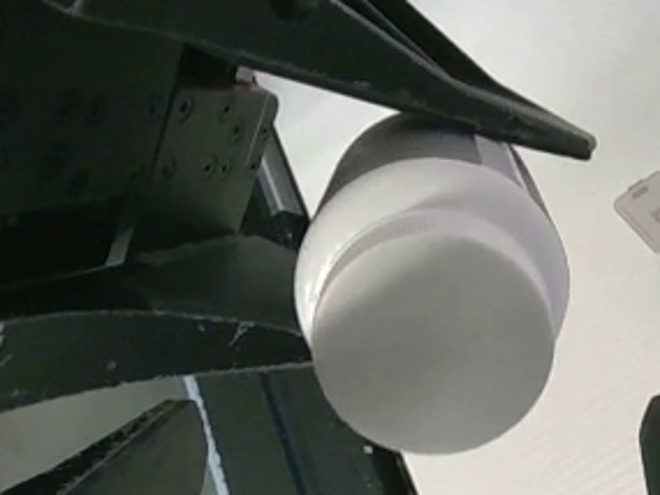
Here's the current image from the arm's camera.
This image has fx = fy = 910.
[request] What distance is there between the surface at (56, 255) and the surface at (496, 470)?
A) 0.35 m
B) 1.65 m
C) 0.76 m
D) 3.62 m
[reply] A
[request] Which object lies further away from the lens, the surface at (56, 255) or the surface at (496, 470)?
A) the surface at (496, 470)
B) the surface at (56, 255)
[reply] A
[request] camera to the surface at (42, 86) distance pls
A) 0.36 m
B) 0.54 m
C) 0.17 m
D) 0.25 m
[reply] C
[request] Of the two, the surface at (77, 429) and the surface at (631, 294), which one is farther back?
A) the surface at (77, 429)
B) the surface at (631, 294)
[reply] A
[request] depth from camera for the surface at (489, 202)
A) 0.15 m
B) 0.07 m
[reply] A
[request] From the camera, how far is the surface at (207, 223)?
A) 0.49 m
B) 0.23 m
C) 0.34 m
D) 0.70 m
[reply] B
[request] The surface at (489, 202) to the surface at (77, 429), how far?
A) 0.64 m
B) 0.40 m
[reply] A
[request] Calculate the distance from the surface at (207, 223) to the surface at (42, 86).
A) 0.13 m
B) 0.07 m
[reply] B
